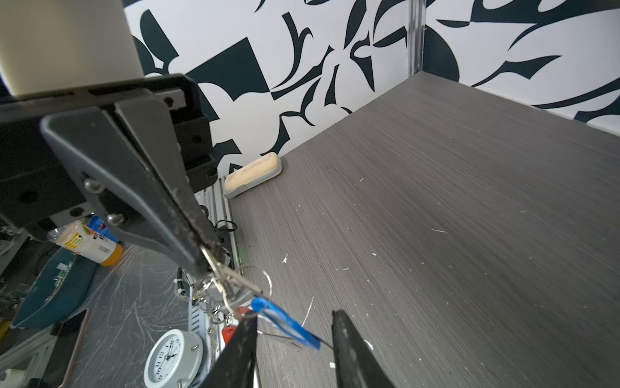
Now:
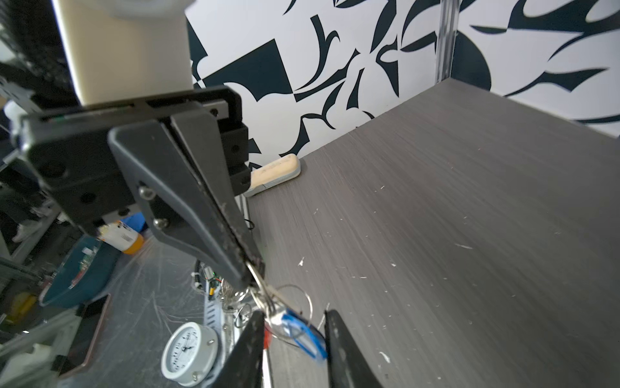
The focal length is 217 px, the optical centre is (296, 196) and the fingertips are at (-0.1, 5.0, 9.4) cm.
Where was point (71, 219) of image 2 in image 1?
[11, 221]
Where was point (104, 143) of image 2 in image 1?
[37, 133]
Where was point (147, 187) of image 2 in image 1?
[92, 179]
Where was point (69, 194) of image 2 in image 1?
[4, 193]
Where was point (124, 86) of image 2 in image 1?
[60, 75]
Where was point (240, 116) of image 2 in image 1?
[198, 105]
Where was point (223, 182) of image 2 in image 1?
[175, 168]
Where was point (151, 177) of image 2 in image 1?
[92, 165]
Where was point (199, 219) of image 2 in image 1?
[147, 206]
